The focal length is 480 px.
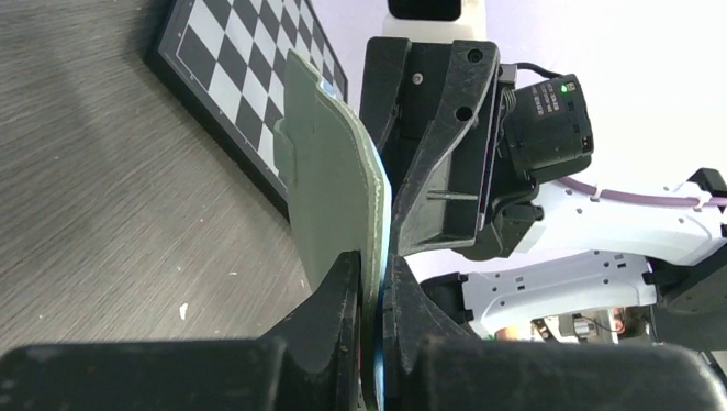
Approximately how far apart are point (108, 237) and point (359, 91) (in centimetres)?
55.7

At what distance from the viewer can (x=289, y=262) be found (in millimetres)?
461

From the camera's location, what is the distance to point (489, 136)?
234 millimetres

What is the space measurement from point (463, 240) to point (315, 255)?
8.6 cm

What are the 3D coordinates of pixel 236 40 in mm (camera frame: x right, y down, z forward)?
(-107, -140, 402)

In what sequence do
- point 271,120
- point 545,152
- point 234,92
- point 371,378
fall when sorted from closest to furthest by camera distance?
1. point 371,378
2. point 545,152
3. point 234,92
4. point 271,120

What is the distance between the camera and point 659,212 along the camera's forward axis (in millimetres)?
389

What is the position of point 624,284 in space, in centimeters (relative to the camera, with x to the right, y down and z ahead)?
(26.3, 7.9, 46.8)

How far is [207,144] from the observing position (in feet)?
1.206

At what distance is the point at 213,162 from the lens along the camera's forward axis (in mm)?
371

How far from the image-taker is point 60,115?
247 millimetres

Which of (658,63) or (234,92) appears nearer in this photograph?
(234,92)

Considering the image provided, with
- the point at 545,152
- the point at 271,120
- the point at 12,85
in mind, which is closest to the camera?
the point at 12,85

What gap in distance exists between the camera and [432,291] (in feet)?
1.880

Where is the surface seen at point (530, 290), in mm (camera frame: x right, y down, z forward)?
(183, 93, 512)

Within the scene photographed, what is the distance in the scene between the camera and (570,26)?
2.264ft

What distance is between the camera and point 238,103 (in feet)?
1.261

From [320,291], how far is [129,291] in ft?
0.669

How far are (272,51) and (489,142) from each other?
301 mm

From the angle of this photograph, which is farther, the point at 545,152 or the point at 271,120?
the point at 271,120

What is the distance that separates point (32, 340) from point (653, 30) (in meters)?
0.805

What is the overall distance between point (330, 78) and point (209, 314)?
400 millimetres

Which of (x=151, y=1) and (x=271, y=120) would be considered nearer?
(x=151, y=1)
